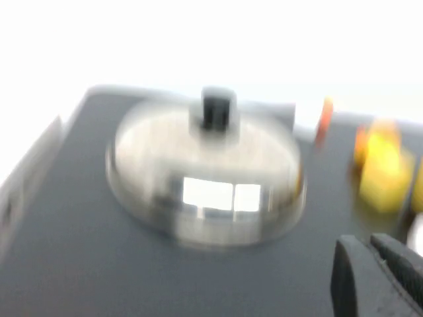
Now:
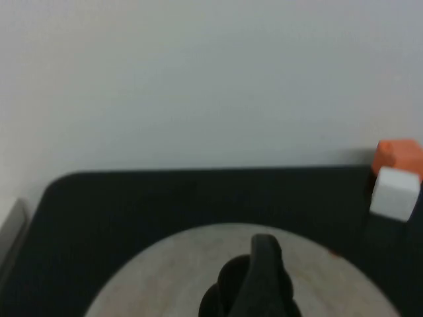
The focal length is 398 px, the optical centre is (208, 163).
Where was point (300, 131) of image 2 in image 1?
[255, 79]
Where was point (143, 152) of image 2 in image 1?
[149, 81]
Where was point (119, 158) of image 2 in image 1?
[132, 84]
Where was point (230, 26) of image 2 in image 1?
out of view
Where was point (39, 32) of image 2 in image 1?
out of view
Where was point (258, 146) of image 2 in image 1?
[226, 87]
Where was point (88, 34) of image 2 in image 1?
out of view
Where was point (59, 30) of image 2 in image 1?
out of view
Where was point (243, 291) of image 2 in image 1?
on the gripper
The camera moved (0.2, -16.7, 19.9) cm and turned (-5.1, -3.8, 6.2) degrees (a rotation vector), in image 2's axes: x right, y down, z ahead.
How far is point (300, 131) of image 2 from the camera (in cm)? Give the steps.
In image 1: (255, 79)
Lens distortion: small
Corrected for the turn = (255, 79) rotated by (5.1, 3.8, -6.2) degrees = (272, 34)
Disparity in y = 34 − 131 = -97 px
Pixels from centre = 34 − 163 = -129 px
Depth = (focal length × move down − pixels from centre × move ahead) ÷ disparity = (398 × (-16.7) − (-129) × 19.9) ÷ (-97) = (-6646.6 − (-2567.1)) ÷ (-97) = -4079.5 ÷ (-97) = 42.1 cm
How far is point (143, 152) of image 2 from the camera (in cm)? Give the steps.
In image 1: (149, 81)
Lens distortion: small
Corrected for the turn = (149, 81) rotated by (5.1, 3.8, -6.2) degrees = (164, 50)
Disparity in y = 50 − 152 = -102 px
Pixels from centre = 50 − 163 = -113 px
Depth = (focal length × move down − pixels from centre × move ahead) ÷ disparity = (398 × (-16.7) − (-113) × 19.9) ÷ (-102) = (-6646.6 − (-2248.7)) ÷ (-102) = -4397.9 ÷ (-102) = 43.1 cm
